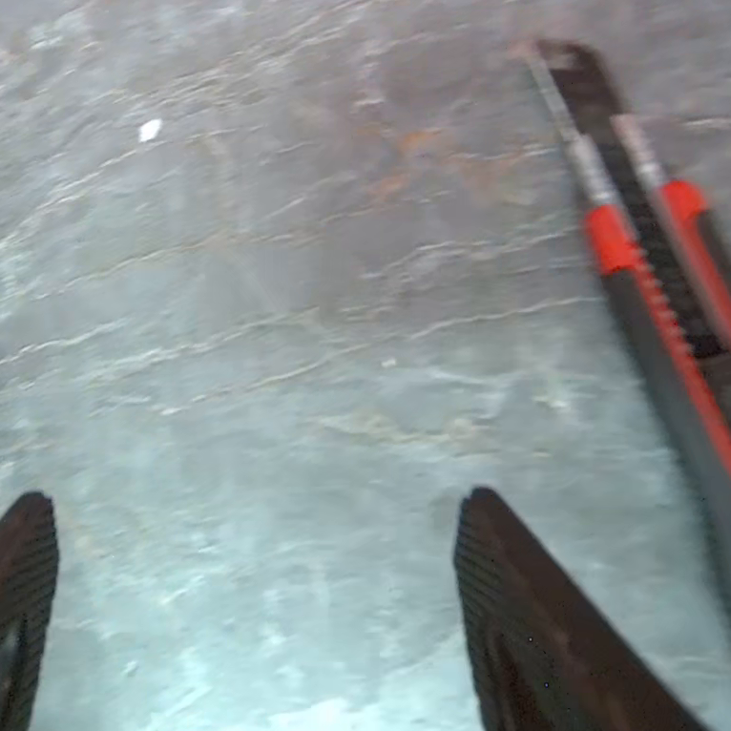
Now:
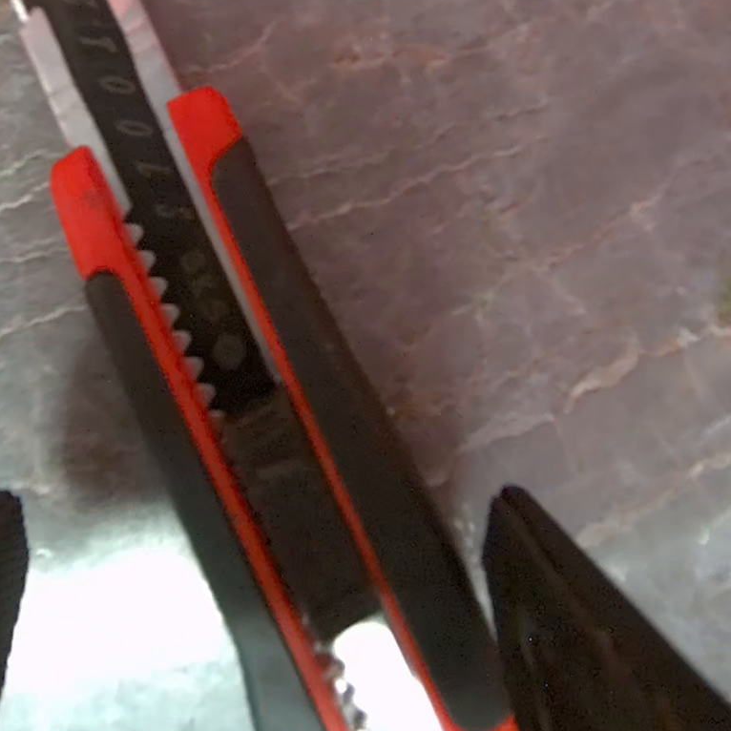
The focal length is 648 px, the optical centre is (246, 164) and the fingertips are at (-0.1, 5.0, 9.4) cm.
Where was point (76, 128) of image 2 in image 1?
[607, 193]
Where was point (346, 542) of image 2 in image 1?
out of view
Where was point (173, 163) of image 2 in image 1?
[657, 219]
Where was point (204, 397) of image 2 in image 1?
[684, 348]
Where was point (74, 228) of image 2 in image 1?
[604, 244]
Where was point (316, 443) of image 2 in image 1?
out of view
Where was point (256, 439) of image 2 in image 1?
[724, 370]
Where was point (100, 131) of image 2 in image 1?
[621, 196]
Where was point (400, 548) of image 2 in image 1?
out of view
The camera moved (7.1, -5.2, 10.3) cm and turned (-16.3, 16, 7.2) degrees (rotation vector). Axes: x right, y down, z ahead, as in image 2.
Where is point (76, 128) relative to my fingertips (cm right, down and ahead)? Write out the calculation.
In image 1: (607, 193)
Lens distortion: small
Without the rotation = (607, 193) rotated by (16.3, -16, -7.2) degrees = (394, -20)
Parallax in x = 394 - 76 = 318 px
Pixels from centre = 394 - 246 = 148 px
Depth = (focal length × move right - pixels from centre × move ahead) / parallax = (648 × 7.1 - 148 × 10.3) / 318 = (4600.8 - 1524.4) / 318 = 3076.4 / 318 = 9.7 cm
Right of the camera = (x - centre x) × depth / focal length = (76 - 246) × 9.7 / 648 = -2.5 cm
Down from the camera = (y - centre y) × depth / focal length = (128 - 164) × 9.7 / 648 = -0.5 cm
Offset = (right, down, depth) - fingertips = (-2.5, -0.5, 9.7) - (-0.1, 5.0, 9.4) = (-2.4, -5.5, 0.3) cm
If I closed now, would that point be between the fingertips? no
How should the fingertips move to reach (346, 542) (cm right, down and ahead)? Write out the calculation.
In image 1: out of view, so can't triangulate
Depth by eye ≈ 9.4 cm
Right of the camera ≈ 1.5 cm
Down from the camera ≈ 5.1 cm
Offset = (right, down, depth) - fingertips = (1.5, 5.1, 9.4) - (-0.1, 5.0, 9.4) = (1.6, 0.1, 0.0) cm
If I closed now, would that point be between the fingertips? yes
